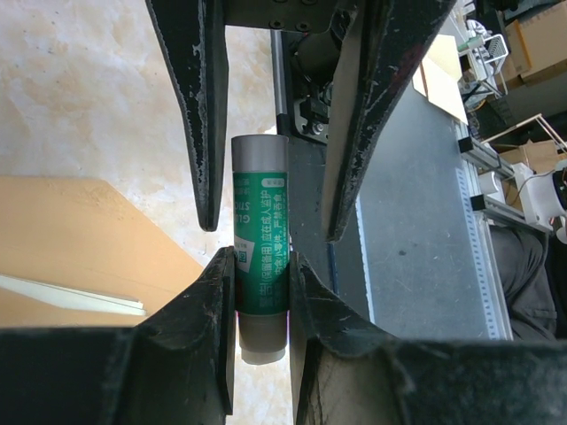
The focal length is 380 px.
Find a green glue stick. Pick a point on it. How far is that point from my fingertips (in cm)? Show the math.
Where the fingertips would meet: at (262, 262), depth ≈ 14.9 cm
Green glue stick: at (260, 150), depth ≈ 12.4 cm
Ahead = object depth - fingertip depth = 12.4 - 14.9 = -2.5 cm
Right of the fingertips ≈ -0.1 cm
Down from the fingertips ≈ -4.0 cm
Total distance = √(ahead² + right² + down²) = √((-2.5)² + (-0.1)² + (-4.0)²) = 4.7 cm
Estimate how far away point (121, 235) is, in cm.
26.7
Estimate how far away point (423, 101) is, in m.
0.708
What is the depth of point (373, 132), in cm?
10.5
